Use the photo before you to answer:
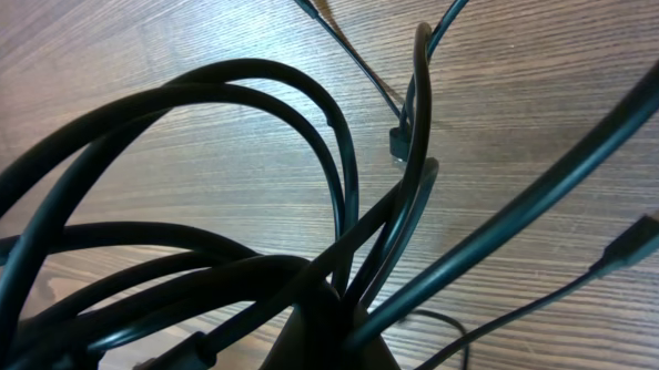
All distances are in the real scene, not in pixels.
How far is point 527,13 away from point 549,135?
7.1 centimetres

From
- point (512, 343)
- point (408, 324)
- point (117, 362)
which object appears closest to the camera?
point (512, 343)

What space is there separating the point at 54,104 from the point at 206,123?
0.26 metres

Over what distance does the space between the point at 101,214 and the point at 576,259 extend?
52.1 centimetres

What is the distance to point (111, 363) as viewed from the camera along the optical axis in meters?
0.60

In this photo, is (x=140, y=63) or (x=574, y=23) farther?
(x=140, y=63)

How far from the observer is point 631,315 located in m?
0.22

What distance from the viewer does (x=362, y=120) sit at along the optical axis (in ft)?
0.87

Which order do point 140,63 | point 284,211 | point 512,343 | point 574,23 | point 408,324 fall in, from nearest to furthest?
point 574,23
point 512,343
point 408,324
point 284,211
point 140,63

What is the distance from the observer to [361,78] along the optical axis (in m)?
0.26

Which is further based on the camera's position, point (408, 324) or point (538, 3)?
point (408, 324)

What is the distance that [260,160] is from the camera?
0.32 meters

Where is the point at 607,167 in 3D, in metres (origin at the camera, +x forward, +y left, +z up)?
(0.205, -0.161, 0.010)

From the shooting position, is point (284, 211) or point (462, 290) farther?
point (284, 211)

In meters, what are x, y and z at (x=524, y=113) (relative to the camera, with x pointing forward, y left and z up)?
(0.216, -0.118, 0.043)

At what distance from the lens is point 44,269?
2.018 feet

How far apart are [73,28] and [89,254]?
1.024ft

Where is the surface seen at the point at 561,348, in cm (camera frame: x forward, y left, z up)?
(24.7, -16.2, -11.4)

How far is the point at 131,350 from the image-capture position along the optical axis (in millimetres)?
553

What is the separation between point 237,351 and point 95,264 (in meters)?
0.27

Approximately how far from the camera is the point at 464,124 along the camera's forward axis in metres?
0.23

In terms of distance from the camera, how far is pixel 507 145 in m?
0.23

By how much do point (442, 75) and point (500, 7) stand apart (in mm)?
49
